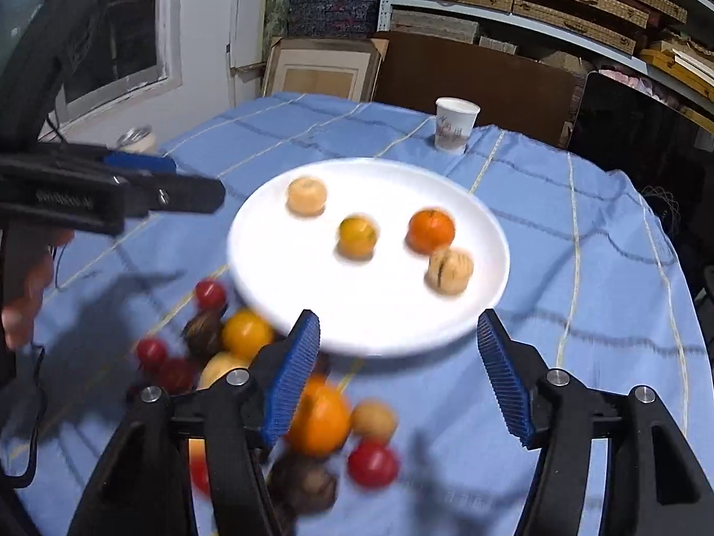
Side to side, the width of the speckled yellow fruit at pixel [356, 231] is about 0.035 m.
Depth comparison of the paper cup at pixel [456, 117] and the speckled yellow fruit at pixel [356, 231]: the farther is the paper cup.
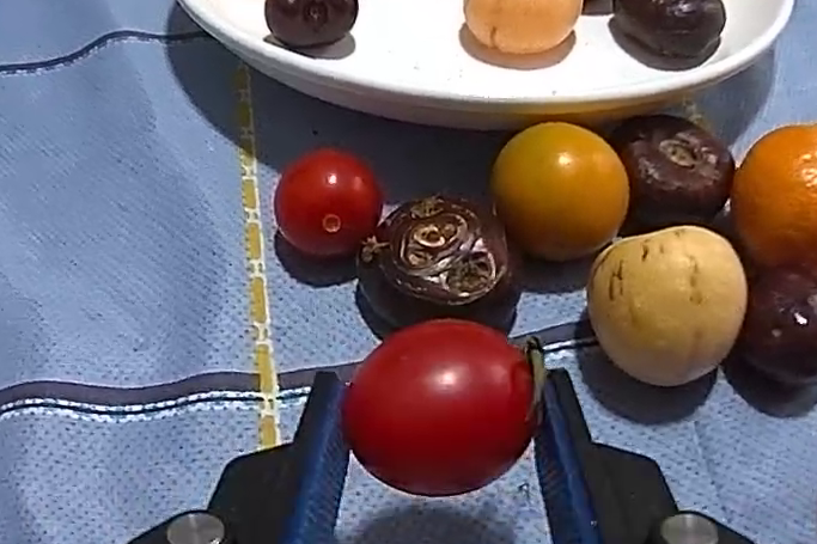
Depth comparison of the red tomato at pixel [439, 416] and the white oval plate at pixel [379, 81]: the farther is the white oval plate.
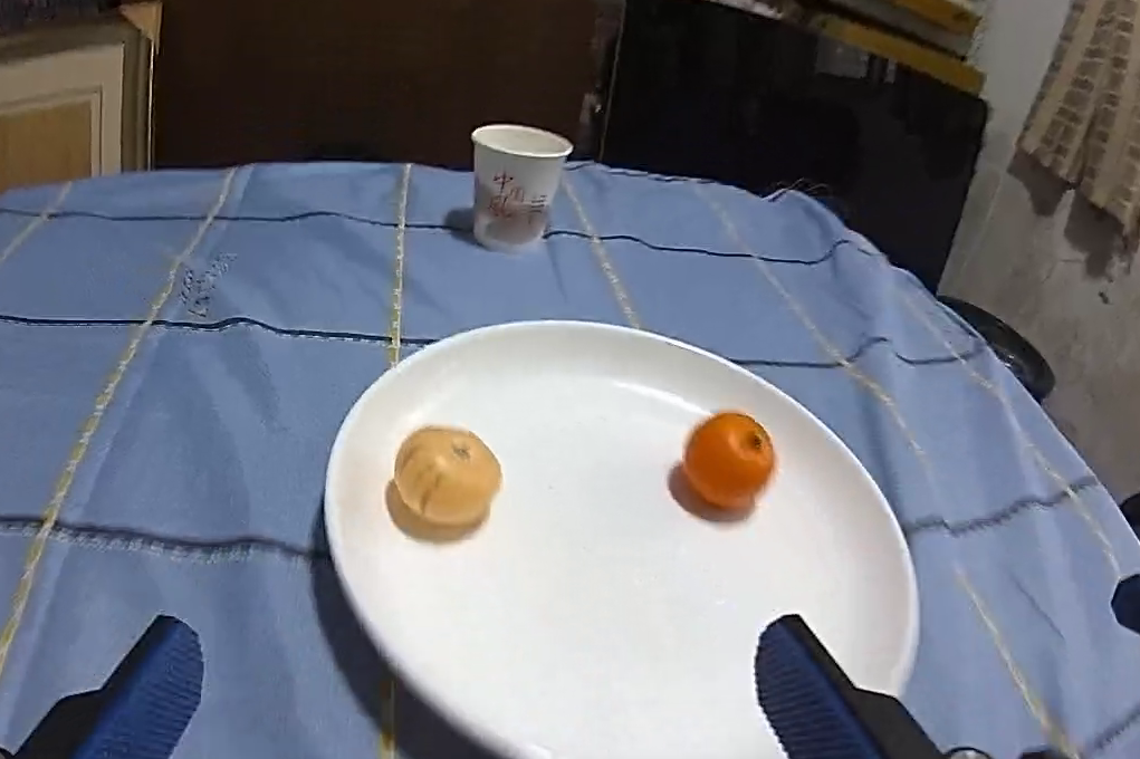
Depth comparison of the paper cup at pixel [515, 160] and the white plate at pixel [588, 633]: the farther is the paper cup.
